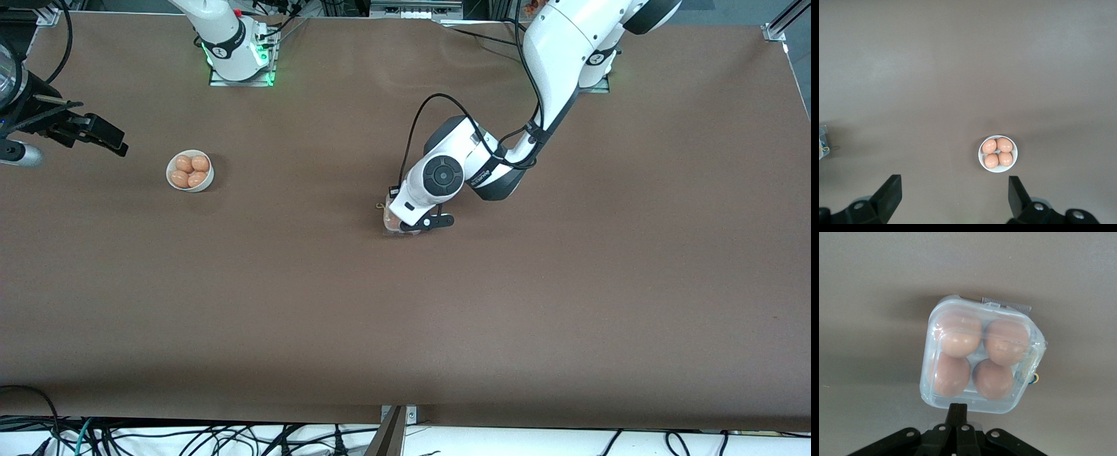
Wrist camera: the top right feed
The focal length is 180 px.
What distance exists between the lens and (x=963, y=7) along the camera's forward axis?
517 mm

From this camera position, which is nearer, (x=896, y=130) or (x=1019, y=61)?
(x=1019, y=61)

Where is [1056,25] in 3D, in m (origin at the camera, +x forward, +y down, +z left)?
(0.526, -0.250, -0.258)

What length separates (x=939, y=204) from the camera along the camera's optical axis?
2.059ft

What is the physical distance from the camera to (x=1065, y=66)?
1.792 ft

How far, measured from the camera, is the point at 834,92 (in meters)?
0.56

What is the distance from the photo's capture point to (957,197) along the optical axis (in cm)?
62.3

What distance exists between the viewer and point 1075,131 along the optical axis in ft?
1.91

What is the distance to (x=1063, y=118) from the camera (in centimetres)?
57.5

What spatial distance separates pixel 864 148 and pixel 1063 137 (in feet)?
2.12

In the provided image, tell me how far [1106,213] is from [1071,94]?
0.45m

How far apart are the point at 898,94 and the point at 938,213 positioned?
42.8cm

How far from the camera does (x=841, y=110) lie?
0.57 meters

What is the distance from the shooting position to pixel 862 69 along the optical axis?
21.52 inches

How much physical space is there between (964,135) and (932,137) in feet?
0.34

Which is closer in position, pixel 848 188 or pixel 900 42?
pixel 900 42

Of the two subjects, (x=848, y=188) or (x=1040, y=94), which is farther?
(x=848, y=188)

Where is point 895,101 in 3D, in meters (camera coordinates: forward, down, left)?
(0.564, -0.033, 0.224)

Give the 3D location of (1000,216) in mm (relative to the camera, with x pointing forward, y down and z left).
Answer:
(637, 369, -114)

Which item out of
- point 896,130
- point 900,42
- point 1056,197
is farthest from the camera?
point 1056,197

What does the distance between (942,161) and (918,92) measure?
0.767ft

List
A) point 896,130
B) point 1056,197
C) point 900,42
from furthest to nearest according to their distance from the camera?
point 1056,197 > point 896,130 > point 900,42

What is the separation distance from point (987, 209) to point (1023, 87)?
435mm
